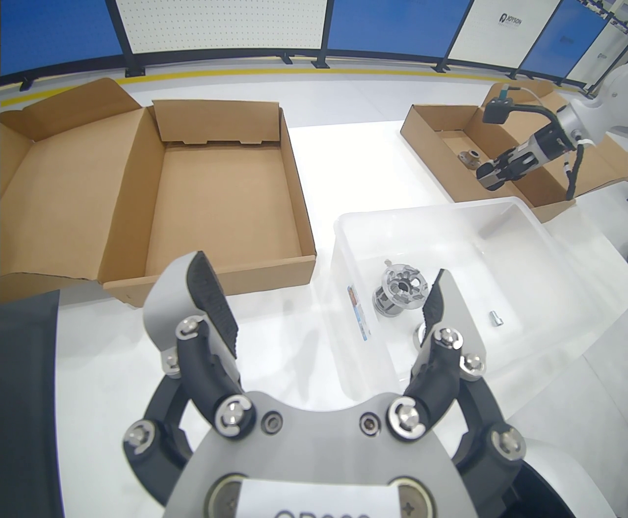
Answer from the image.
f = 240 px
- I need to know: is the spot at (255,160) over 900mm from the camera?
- no
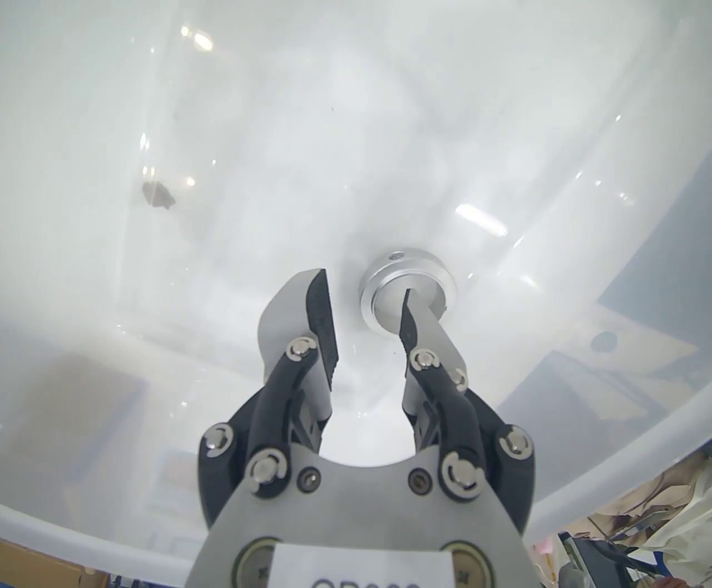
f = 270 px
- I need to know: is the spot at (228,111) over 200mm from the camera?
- no
